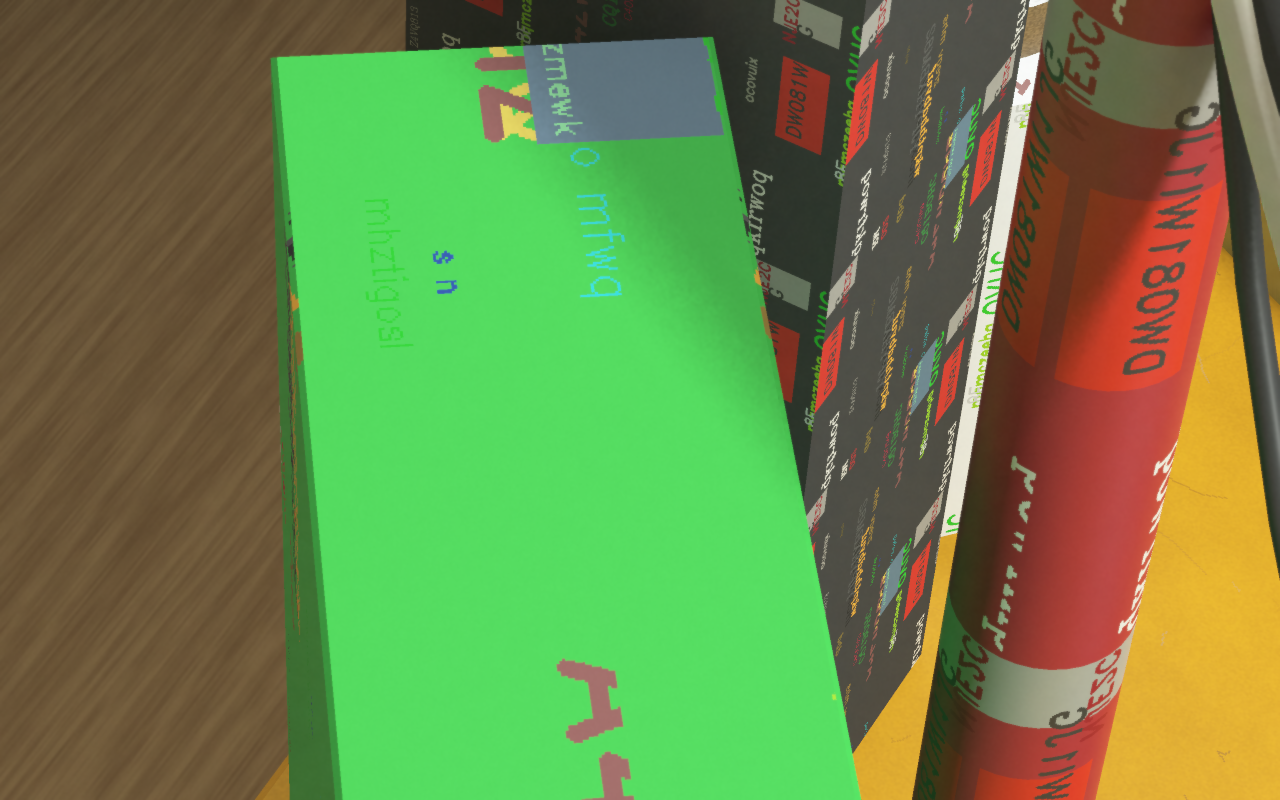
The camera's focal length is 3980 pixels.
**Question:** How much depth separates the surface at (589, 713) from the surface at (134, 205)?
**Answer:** 1532 mm

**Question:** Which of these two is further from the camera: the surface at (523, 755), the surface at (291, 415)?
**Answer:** the surface at (291, 415)

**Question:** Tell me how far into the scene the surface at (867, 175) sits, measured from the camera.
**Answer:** 550 mm

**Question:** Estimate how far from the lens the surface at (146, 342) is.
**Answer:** 1922 mm

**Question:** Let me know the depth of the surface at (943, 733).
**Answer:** 526 mm

